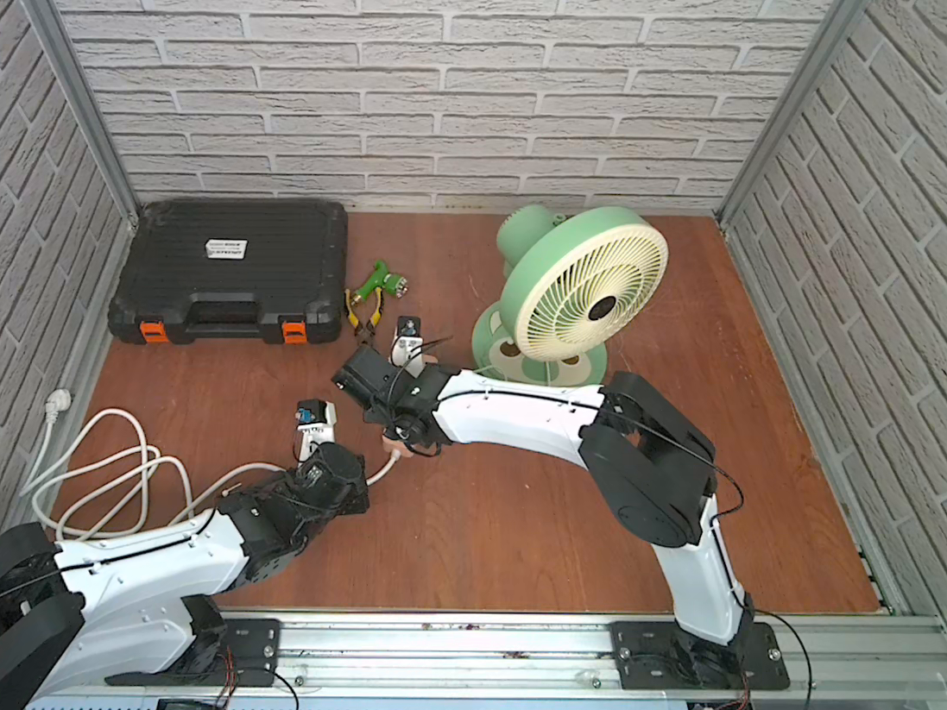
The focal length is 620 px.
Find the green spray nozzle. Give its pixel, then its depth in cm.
(381, 276), 109.4 cm
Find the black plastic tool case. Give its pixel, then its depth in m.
(202, 269), 1.062 m
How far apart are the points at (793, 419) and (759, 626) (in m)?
0.322
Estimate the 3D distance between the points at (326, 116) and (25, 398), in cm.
65.5
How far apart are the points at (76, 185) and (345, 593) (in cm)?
78.6
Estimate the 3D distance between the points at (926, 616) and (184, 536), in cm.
92.4
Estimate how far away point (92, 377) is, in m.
1.015
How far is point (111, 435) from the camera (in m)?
0.934
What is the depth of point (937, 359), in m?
0.779
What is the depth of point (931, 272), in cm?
78.4
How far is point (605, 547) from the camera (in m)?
0.837
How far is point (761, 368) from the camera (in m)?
1.018
